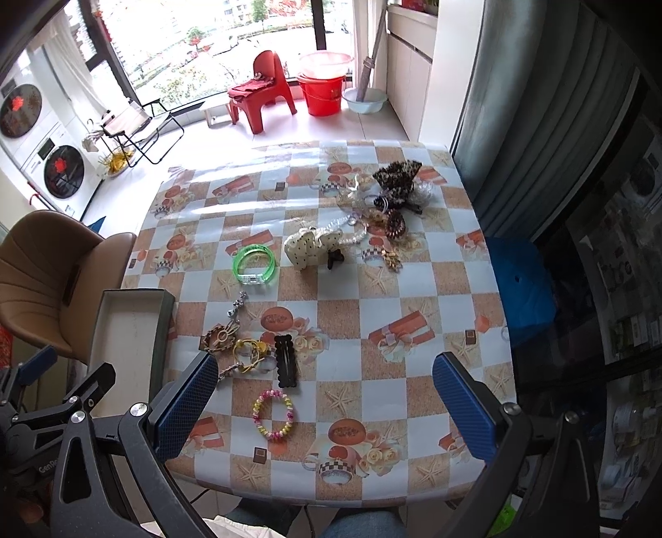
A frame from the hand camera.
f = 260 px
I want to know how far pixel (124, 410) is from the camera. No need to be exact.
around 13 inches
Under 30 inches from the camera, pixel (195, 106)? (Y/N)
N
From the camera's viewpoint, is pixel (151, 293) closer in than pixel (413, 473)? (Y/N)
N
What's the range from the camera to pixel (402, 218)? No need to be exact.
around 18 inches
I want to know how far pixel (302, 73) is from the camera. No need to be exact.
around 52 inches
